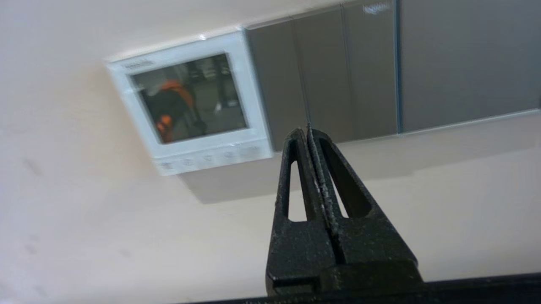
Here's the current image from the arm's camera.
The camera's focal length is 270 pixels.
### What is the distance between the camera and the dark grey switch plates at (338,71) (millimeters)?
roughly 160 mm

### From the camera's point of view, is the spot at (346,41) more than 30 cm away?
no

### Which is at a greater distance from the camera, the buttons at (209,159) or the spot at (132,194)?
the spot at (132,194)

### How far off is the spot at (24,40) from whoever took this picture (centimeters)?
roughly 16.9 cm

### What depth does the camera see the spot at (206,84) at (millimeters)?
roughly 164 mm

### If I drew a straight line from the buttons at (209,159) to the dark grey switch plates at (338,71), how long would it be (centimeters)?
roughly 10.1 cm

